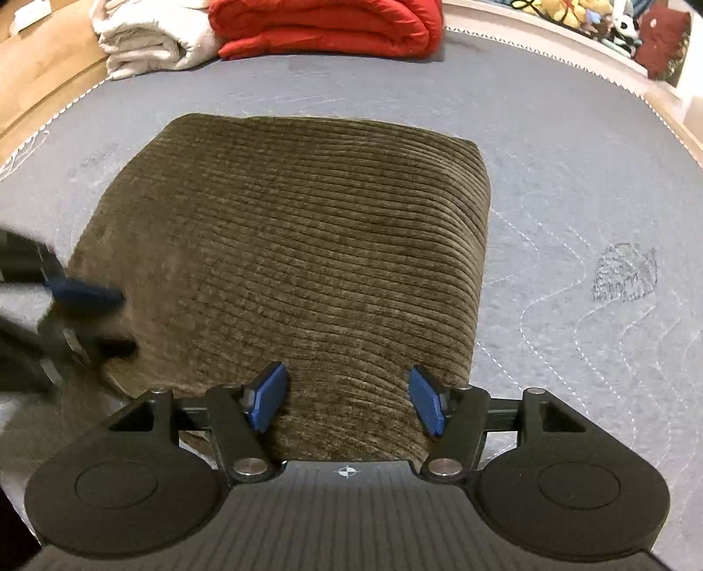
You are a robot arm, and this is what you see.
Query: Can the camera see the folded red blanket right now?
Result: yes
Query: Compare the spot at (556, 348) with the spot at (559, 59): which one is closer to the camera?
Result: spot at (556, 348)
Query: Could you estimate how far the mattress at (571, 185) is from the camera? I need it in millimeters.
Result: 354
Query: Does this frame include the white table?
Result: no
